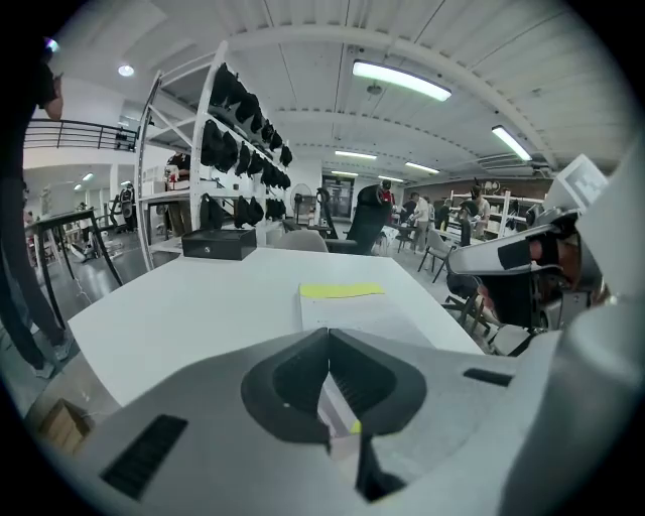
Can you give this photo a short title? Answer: Gripper over a white table in a workshop
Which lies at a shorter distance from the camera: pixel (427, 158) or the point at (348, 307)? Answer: point at (348, 307)
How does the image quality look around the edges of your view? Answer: The wide-angle lens bends the scene, and the corners fade to black.
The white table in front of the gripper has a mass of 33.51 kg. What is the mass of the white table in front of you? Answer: The white table has a mass of 33.51 kg.
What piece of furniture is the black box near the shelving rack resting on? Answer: The white table
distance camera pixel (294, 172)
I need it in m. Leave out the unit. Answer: 4.65
